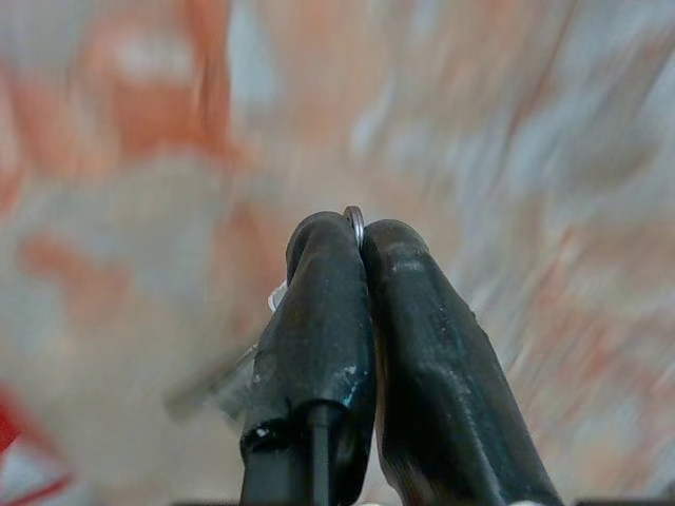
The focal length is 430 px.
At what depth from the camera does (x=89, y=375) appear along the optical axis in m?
0.20

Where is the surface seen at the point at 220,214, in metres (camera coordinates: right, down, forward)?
(-0.047, -0.013, 0.178)

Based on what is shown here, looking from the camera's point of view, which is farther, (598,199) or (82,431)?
(598,199)

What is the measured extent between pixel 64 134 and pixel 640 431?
1.768 ft

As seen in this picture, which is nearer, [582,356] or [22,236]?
[22,236]

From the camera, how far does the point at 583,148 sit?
0.22 m

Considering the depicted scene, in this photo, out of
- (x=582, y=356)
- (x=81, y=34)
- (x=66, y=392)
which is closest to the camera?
(x=81, y=34)

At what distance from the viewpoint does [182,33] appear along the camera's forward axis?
5.61 inches

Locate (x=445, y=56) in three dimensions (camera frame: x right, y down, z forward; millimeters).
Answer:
(45, -77, 173)

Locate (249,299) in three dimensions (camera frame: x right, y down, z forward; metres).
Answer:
(-0.040, 0.025, 0.202)

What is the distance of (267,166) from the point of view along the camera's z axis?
0.17 m

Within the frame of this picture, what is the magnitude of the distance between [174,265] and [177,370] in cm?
6.0

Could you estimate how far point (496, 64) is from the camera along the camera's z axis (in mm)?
182

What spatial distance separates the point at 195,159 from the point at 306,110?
0.05m

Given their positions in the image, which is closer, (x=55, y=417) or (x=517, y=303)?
(x=55, y=417)

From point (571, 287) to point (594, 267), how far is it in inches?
0.75

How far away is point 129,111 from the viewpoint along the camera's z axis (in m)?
0.15

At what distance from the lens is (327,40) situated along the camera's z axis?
156mm

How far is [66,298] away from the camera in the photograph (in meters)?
0.18

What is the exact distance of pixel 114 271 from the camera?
0.577 ft

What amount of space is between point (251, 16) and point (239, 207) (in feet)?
0.23

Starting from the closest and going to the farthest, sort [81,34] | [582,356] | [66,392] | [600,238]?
[81,34]
[66,392]
[600,238]
[582,356]

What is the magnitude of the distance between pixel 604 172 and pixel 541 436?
24.6cm
